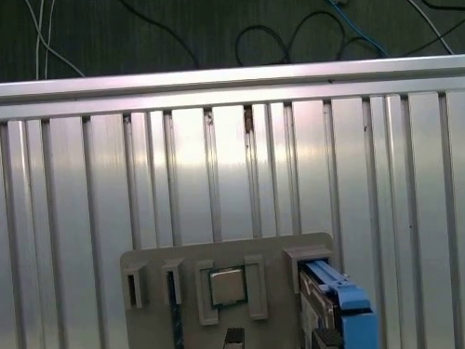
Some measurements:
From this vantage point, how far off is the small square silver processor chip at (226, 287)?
Around 35.1cm.
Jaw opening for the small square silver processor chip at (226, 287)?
Around 3.1cm, I'd say.
